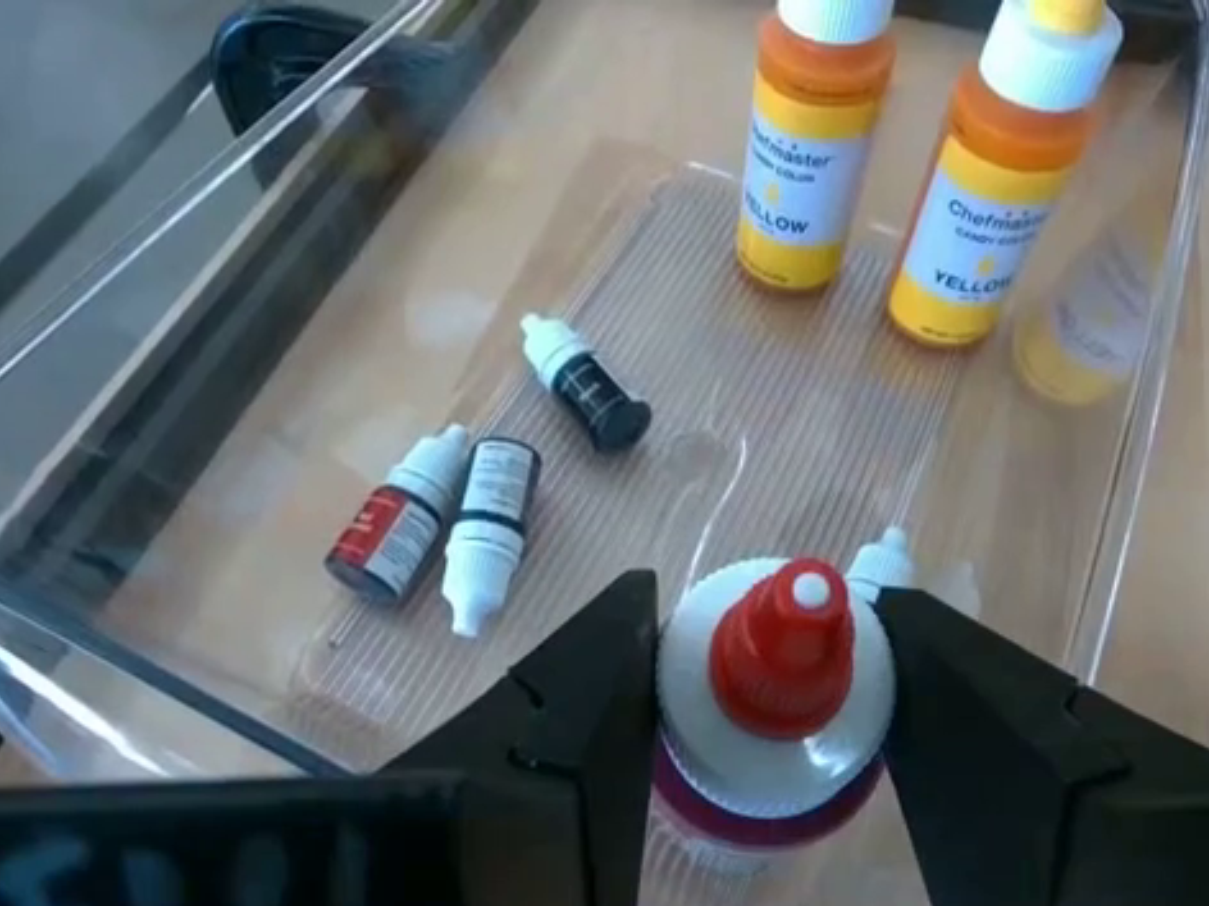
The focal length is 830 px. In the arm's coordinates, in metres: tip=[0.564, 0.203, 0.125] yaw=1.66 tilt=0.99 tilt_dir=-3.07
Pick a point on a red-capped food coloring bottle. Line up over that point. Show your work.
Red-capped food coloring bottle: at (754, 692)
Going straight down, the gripper lands at: (775, 617)
Offset right in the picture ≈ -0.005 m
Offset up in the picture ≈ -0.018 m
Picture right, in the arm's axes = (cos(yaw), sin(yaw)) = (cos(1.66), sin(1.66)) = (-0.089, 0.996)
Picture up, in the arm's axes = (-sin(yaw), cos(yaw)) = (-0.996, -0.089)
Move = offset right * picture right + offset up * picture up = -0.005 * (-0.089, 0.996) + (-0.018) * (-0.996, -0.089) = (0.018, -0.003) m
Goal = tip + move = (0.564, 0.203) + (0.018, -0.003) = (0.582, 0.200) m
Distance to move = sqrt(0.018^2 + (-0.003)^2) = 0.018 m
Lined up to begin with (within 0.02 m)? 0.018 < 0.02, so yes
